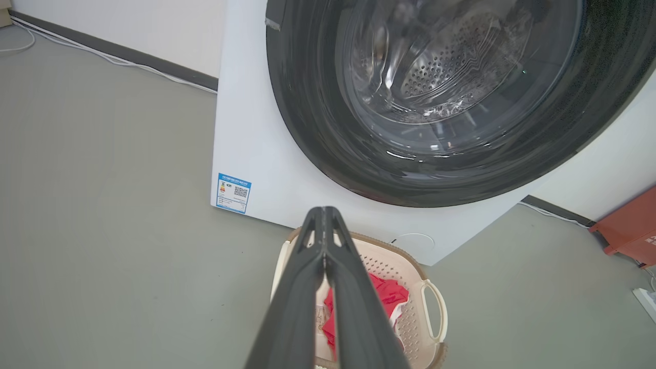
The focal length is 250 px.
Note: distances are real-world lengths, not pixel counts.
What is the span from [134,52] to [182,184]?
73.5 cm

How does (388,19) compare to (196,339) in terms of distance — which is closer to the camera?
(388,19)

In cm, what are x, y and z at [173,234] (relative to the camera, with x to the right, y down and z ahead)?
(-33.5, 8.4, 55.1)

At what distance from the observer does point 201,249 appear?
1.801 feet

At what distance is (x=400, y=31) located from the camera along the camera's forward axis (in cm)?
35.7

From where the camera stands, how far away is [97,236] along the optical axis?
49.0 cm

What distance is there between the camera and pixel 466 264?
84.1 centimetres

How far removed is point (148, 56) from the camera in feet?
3.211

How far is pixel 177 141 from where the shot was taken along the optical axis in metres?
0.736

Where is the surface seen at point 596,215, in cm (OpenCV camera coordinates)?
(166.7, 11.7, 149.9)

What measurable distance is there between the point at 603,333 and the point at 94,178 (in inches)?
66.29

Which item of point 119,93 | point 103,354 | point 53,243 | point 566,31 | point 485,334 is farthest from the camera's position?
point 119,93

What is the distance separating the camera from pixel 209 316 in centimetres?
46.9

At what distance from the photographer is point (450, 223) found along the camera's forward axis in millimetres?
582

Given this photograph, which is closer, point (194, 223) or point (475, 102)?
point (475, 102)

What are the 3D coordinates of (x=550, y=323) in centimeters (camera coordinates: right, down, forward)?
(73.8, 42.0, 80.5)

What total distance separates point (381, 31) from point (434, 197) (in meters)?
0.302

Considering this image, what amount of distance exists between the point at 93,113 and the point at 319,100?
0.720m

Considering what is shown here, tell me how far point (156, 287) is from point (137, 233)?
13.0 cm

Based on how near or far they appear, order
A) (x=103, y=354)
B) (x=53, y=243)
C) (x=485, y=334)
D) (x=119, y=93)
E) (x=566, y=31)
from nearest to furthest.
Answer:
(x=566, y=31) → (x=103, y=354) → (x=53, y=243) → (x=485, y=334) → (x=119, y=93)

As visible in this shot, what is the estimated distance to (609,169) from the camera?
4.047 ft

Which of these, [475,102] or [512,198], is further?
[512,198]

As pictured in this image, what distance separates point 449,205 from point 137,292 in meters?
0.607
